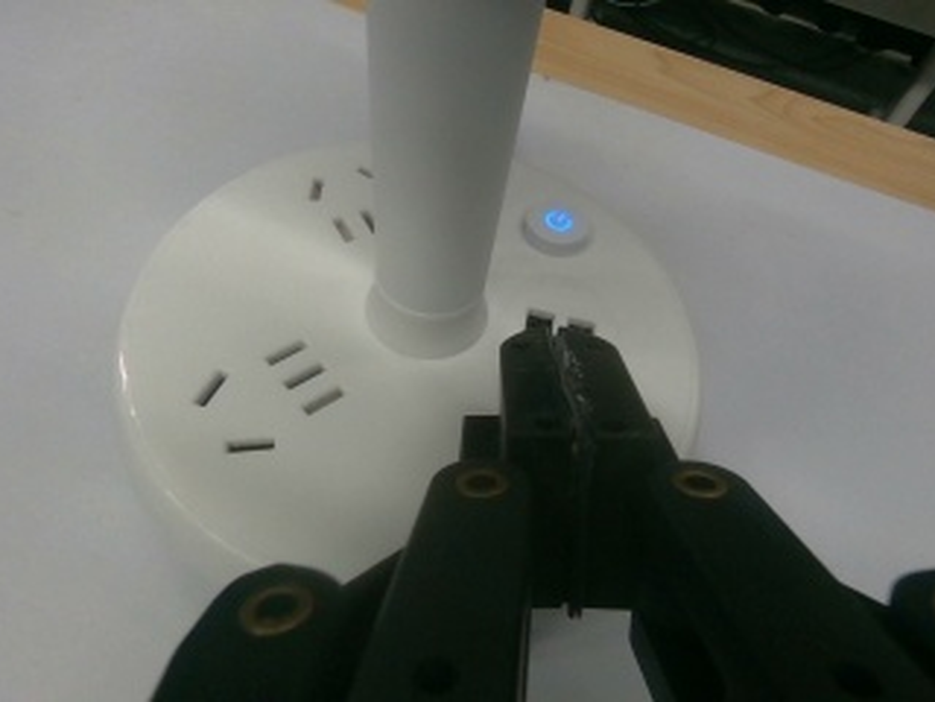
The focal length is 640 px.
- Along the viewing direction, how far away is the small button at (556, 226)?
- roughly 14.9 cm
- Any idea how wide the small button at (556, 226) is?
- roughly 1.6 cm
